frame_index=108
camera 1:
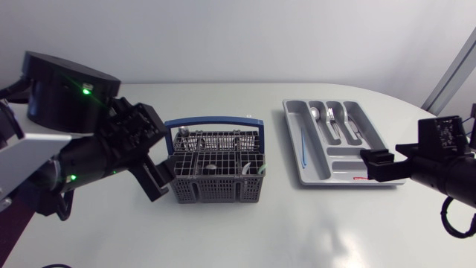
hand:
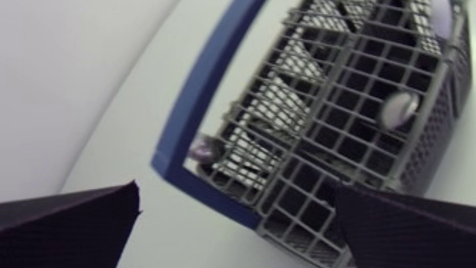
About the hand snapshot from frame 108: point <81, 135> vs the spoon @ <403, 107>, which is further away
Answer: point <81, 135>
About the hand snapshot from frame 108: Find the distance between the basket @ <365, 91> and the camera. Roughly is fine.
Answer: 8 inches
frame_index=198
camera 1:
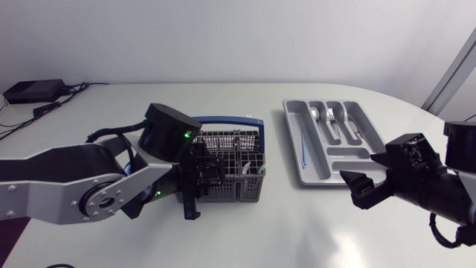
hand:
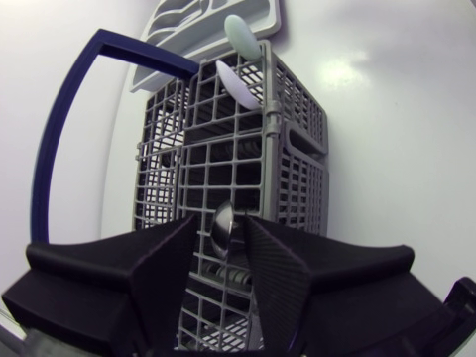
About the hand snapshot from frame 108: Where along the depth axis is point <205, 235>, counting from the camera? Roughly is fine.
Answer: 15 inches
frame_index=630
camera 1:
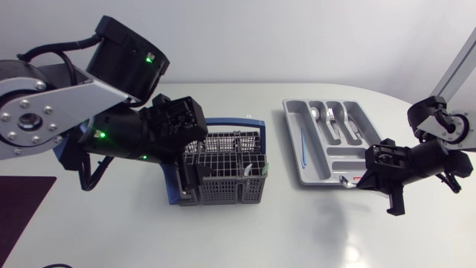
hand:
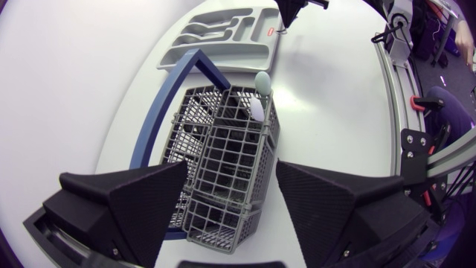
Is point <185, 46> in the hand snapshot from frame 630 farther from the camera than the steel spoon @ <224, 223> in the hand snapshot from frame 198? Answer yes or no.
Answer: yes
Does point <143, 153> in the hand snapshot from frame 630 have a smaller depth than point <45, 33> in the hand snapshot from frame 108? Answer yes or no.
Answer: yes
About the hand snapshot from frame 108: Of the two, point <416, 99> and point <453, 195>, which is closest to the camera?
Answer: point <416, 99>
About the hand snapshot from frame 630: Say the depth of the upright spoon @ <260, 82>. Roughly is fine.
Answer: 8 inches
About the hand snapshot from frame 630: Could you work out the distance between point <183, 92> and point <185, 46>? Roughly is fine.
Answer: 6 inches
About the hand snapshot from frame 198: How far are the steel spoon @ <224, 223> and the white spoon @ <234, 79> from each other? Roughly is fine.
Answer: 3 inches
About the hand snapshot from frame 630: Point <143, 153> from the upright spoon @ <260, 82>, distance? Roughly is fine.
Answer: 6 inches
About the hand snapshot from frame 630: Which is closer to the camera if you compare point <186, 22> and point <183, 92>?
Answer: point <183, 92>
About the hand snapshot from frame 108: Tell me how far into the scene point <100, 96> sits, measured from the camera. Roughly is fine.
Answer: 27 inches
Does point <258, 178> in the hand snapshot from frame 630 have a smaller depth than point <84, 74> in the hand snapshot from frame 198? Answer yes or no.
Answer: no
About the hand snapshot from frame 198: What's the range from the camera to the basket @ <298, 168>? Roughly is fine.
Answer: 6 inches
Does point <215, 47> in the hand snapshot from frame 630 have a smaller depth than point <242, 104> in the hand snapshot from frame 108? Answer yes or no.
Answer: no
